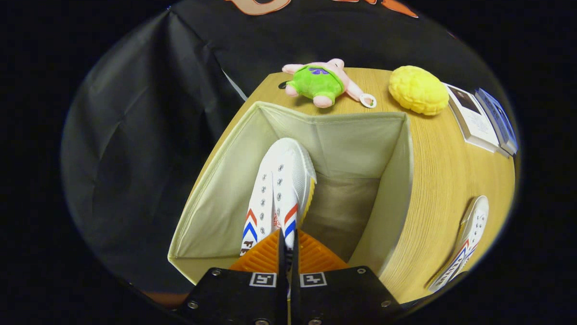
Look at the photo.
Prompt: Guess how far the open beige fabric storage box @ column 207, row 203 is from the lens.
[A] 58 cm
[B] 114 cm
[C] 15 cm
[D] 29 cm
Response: [C] 15 cm

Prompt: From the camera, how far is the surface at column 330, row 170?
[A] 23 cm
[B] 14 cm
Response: [A] 23 cm

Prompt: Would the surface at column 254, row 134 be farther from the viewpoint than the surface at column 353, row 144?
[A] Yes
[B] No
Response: [A] Yes

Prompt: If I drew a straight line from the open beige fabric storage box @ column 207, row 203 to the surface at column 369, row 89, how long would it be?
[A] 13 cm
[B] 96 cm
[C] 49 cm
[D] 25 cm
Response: [C] 49 cm

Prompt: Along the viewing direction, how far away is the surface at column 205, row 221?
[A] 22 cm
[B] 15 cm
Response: [B] 15 cm

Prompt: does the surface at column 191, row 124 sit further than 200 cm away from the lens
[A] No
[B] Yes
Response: [A] No

